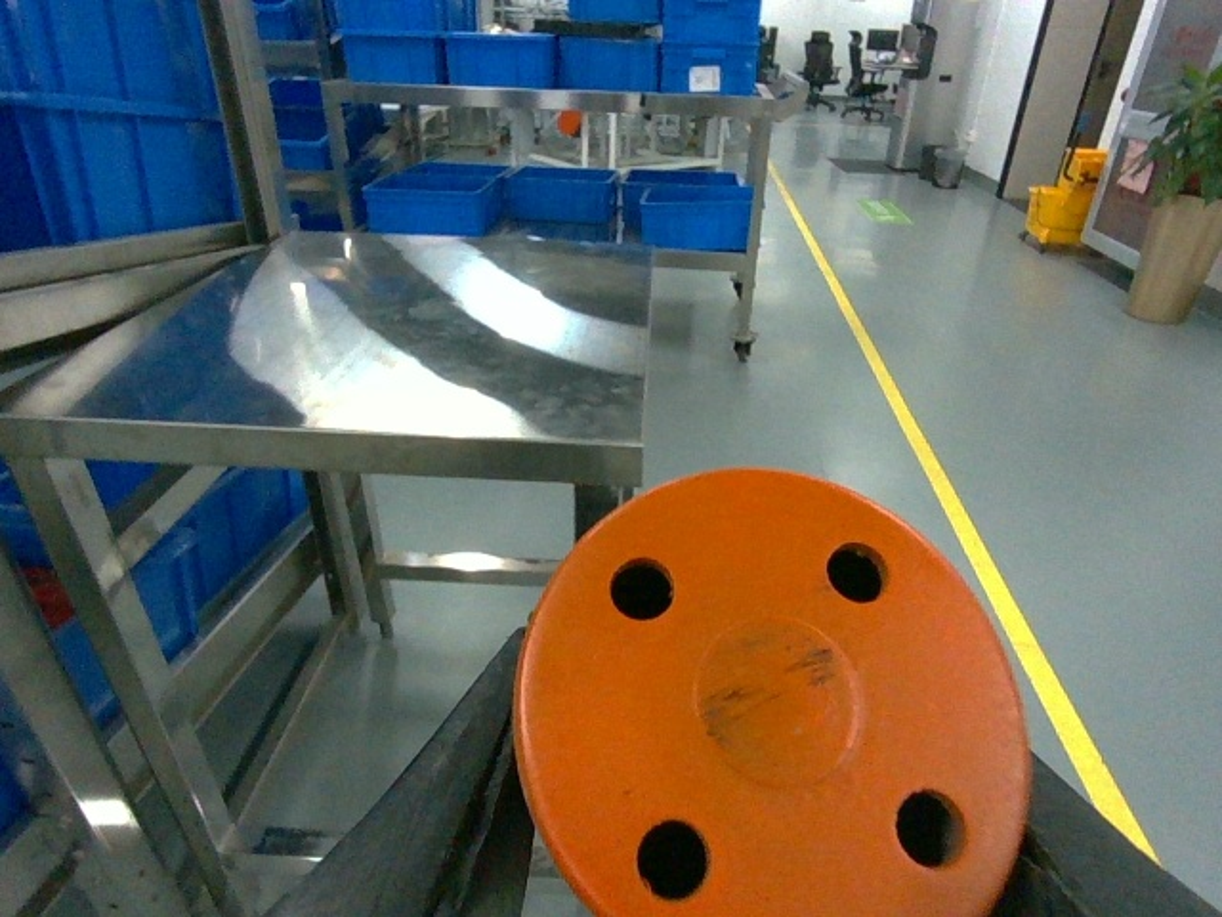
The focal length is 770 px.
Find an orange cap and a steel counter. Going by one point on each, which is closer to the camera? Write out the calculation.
Orange cap: at (772, 696), depth: about 6.8 cm
Steel counter: at (380, 365), depth: about 73.3 cm
Compare the depths: 6.8 < 73.3
Closer: orange cap
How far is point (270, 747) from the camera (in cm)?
120.6
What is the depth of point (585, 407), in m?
0.669
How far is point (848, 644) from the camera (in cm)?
6.9
